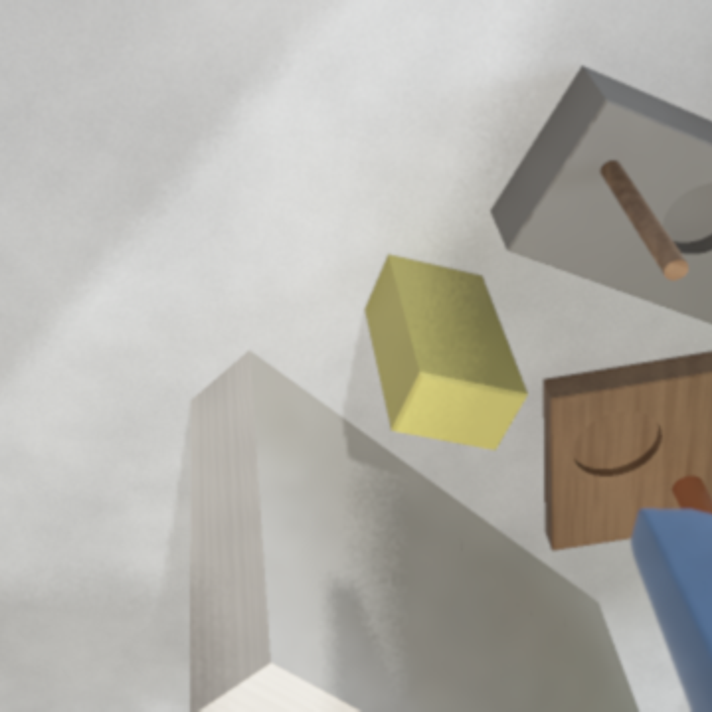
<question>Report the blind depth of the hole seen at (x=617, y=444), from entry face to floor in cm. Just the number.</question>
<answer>0.3</answer>
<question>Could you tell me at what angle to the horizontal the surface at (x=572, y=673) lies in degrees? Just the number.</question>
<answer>90</answer>
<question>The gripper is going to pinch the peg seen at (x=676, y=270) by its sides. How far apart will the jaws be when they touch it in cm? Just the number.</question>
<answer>0.5</answer>
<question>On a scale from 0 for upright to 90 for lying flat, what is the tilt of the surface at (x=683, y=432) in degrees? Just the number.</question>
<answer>90</answer>
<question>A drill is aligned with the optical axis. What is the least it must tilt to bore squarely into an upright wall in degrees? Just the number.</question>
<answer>51</answer>
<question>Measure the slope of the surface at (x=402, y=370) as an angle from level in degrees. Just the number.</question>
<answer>90</answer>
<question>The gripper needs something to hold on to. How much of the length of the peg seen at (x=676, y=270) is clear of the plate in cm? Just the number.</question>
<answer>4.2</answer>
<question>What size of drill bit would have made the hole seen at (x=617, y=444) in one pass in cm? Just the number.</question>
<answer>2.6</answer>
